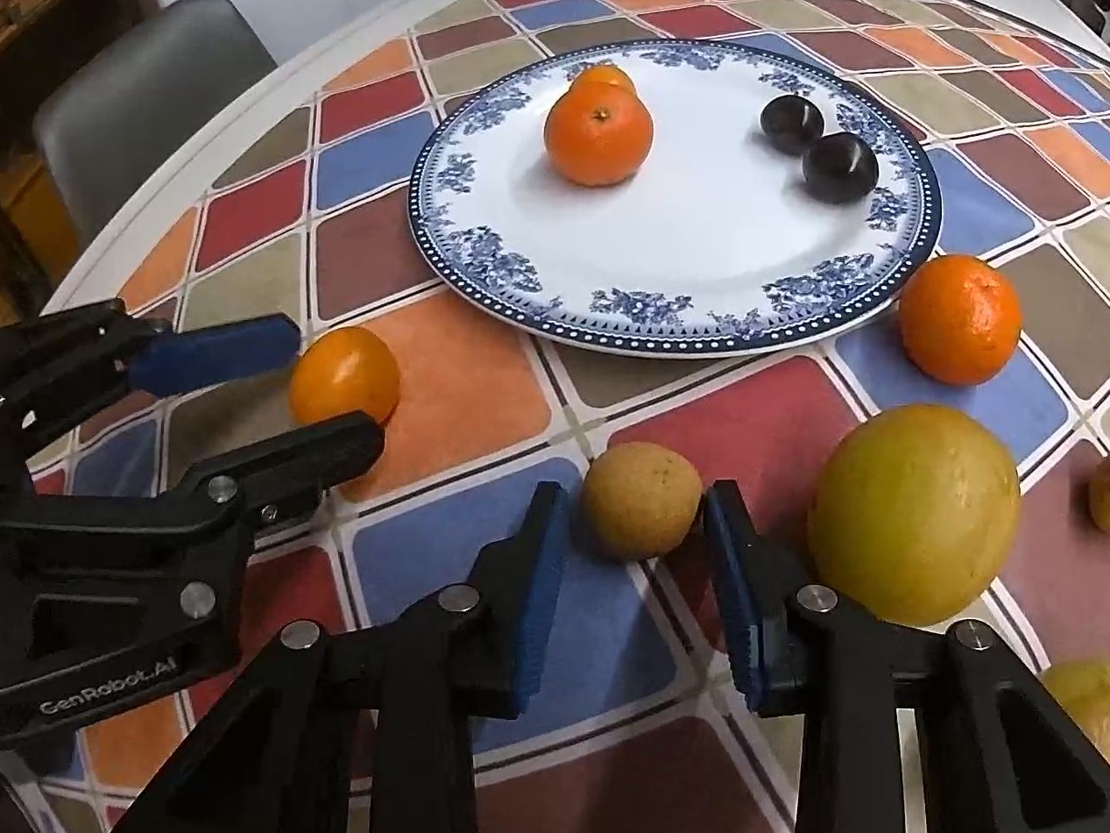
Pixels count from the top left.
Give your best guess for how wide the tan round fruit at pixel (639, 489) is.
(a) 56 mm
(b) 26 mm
b
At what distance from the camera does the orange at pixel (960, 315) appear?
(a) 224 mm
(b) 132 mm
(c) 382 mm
b
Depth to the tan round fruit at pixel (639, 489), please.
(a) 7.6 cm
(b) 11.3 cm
b
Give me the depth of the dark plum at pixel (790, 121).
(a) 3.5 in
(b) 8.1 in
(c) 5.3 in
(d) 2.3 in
b
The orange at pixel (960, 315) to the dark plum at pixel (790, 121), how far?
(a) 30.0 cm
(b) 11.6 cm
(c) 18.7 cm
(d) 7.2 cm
b
